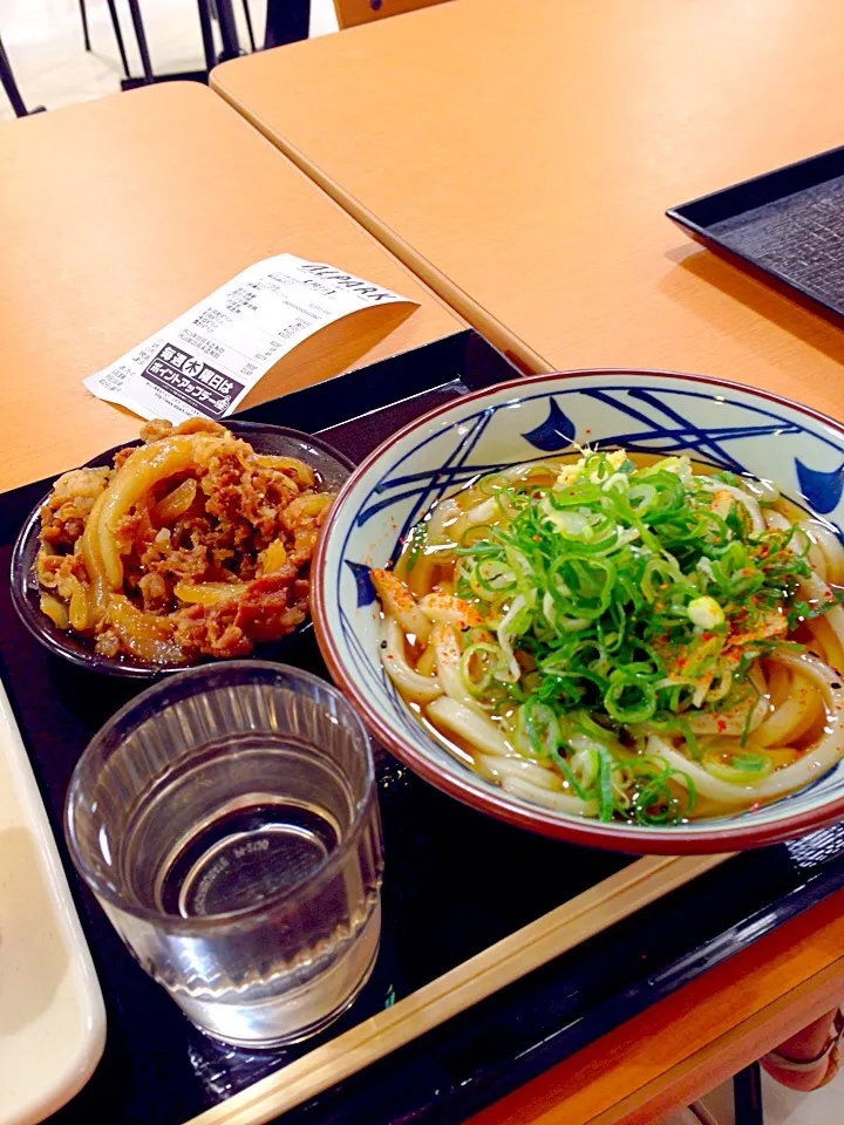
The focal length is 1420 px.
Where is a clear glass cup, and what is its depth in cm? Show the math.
Position in the image: (238, 846)
Edge pixels: (189, 670), (291, 1040)
Size in the image = √((291 - 189)² + (1040 - 670)²) = 384 px
Real size ≈ 9.7 cm
Depth = focal length × real size / size in the image = 1420 × 9.7 / 384 = 35.9 cm
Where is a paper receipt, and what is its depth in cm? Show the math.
Position in the image: (232, 339)
Edge pixels: (106, 400), (359, 278)
Size in the image = √((359 - 106)² + (400 - 278)²) = 281 px
Real size ≈ 10.6 cm
Depth = focal length × real size / size in the image = 1420 × 10.6 / 281 = 53.6 cm
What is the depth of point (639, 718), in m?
0.369
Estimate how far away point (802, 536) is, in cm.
41.2
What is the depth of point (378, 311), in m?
0.554
